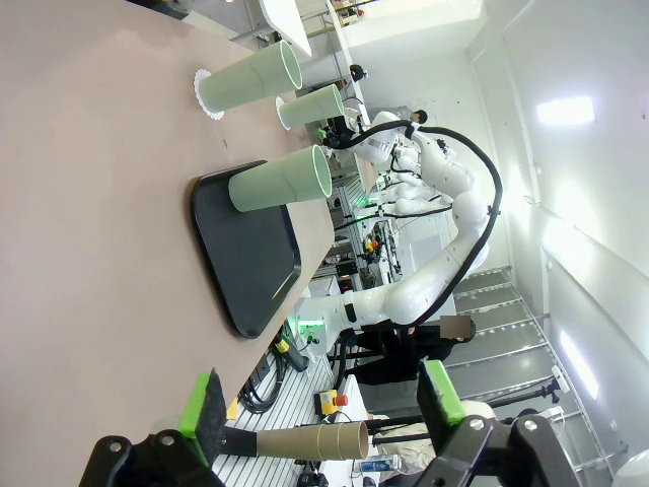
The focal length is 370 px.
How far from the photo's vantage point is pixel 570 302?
3215mm

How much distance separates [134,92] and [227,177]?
22.8 cm

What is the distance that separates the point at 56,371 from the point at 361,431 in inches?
25.48

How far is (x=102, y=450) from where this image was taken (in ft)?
0.28

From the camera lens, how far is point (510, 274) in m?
5.18

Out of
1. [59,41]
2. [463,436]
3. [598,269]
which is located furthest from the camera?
[598,269]

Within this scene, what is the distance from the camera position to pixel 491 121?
14.902ft

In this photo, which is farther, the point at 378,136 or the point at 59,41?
the point at 378,136

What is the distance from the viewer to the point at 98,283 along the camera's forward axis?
1.035ft

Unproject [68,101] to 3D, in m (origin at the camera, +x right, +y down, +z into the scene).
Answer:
(-0.263, -0.151, 0.298)

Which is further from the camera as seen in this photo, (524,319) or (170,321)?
(524,319)

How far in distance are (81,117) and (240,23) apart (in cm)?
358.4

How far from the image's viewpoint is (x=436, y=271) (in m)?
0.98

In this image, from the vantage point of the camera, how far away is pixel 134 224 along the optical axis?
1.246ft

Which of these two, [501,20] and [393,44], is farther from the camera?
[393,44]

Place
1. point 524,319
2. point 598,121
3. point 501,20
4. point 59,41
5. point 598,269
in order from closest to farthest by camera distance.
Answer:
point 59,41 → point 598,121 → point 598,269 → point 501,20 → point 524,319

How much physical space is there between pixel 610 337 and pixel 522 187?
2217mm

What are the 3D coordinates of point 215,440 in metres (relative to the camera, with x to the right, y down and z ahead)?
(-0.038, 0.069, 0.115)

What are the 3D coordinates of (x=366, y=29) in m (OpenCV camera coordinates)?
(0.501, -2.399, 3.561)

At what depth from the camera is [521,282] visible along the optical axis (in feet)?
15.35

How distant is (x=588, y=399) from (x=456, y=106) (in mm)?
4100

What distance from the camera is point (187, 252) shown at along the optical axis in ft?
1.53

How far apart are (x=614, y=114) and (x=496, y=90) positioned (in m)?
2.33
